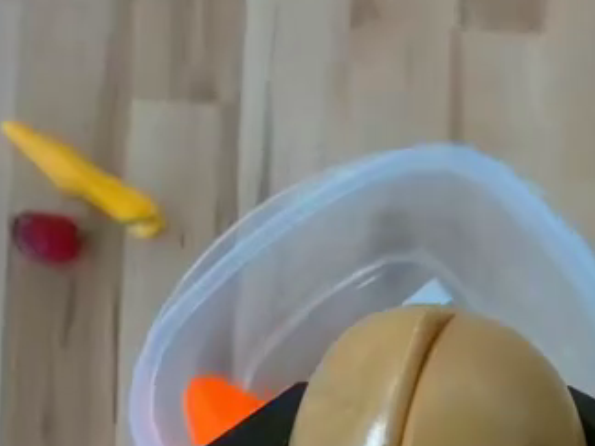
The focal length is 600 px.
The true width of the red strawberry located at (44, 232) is 24 mm.
